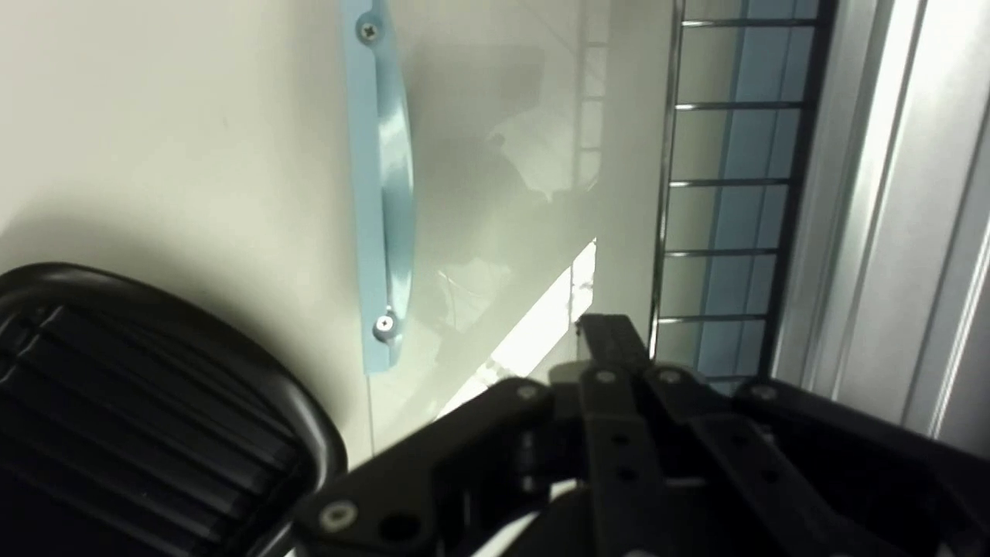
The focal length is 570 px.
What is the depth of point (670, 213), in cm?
25.6
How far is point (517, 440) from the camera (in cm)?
11.4
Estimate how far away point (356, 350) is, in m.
0.259
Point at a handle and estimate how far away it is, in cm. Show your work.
Position in the image: (376, 90)
Opposite edges: (352, 187), (413, 183)
Span in pixels = √((413 − 352)² + (187 − 183)²) = 61 px
Physical span ≈ 2.0 cm
Distance = focal length × physical span / span in pixels = 570 × 2.0 / 61 = 18.7 cm
